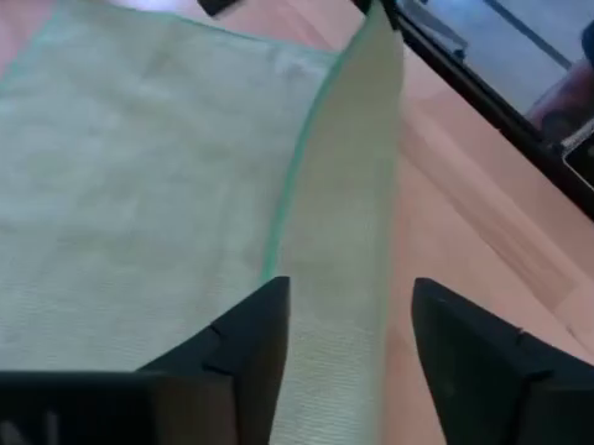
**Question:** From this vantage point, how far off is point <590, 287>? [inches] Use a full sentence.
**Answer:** Along the camera's viewing axis, point <590, 287> is 10.4in out.

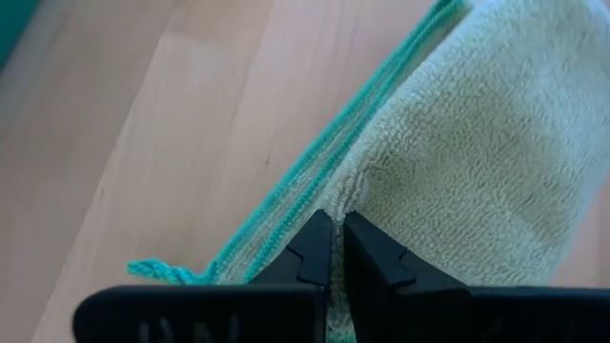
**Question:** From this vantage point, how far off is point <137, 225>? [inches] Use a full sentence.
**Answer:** Along the camera's viewing axis, point <137, 225> is 5.1in out.

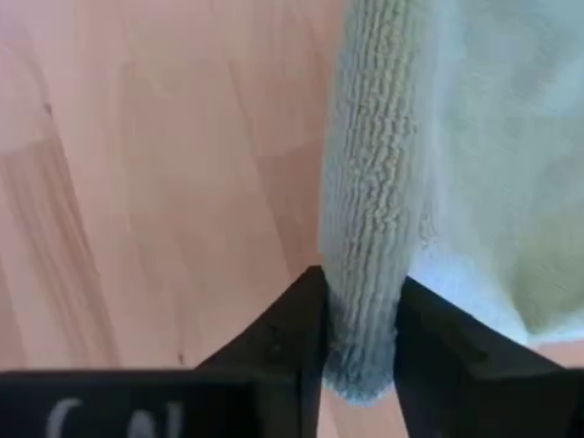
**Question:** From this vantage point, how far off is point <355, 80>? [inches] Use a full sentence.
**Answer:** Along the camera's viewing axis, point <355, 80> is 3.8in out.

